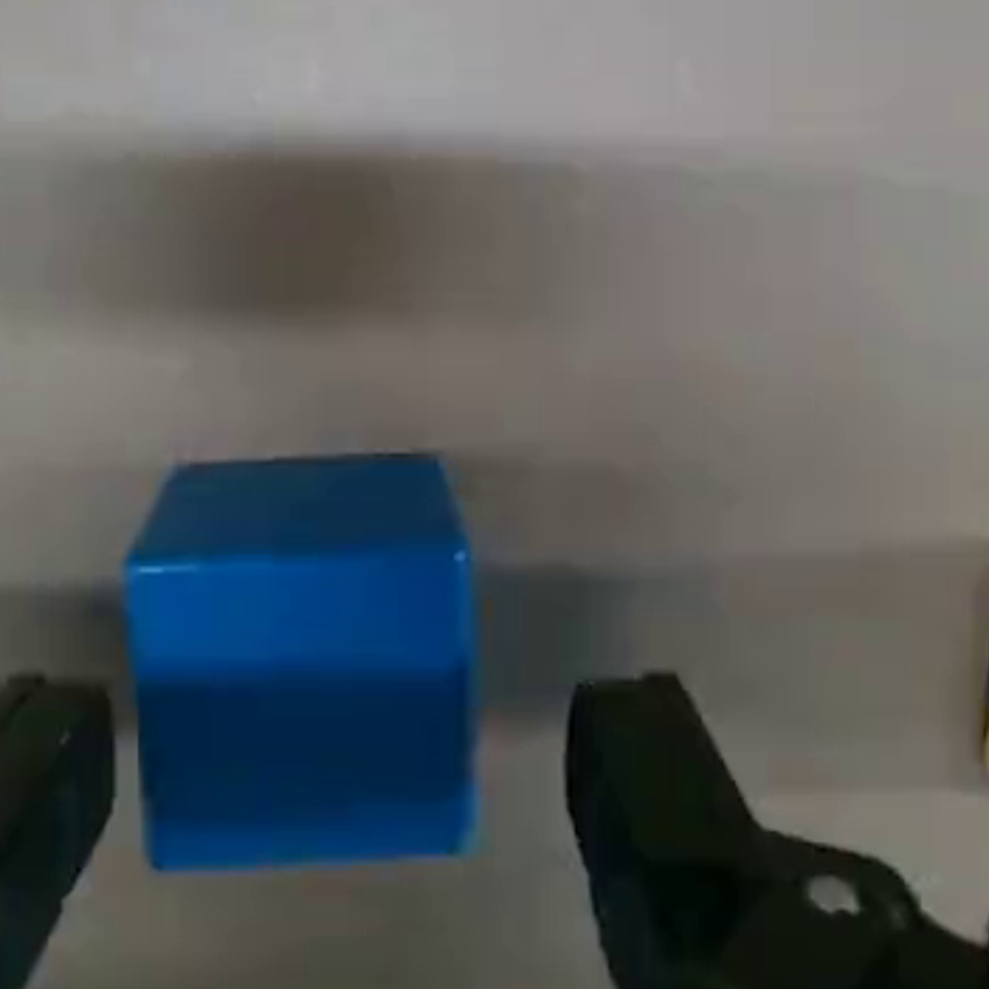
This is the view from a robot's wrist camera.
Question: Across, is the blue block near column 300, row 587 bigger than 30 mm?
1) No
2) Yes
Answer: 2) Yes

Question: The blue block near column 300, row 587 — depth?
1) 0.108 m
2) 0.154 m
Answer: 2) 0.154 m

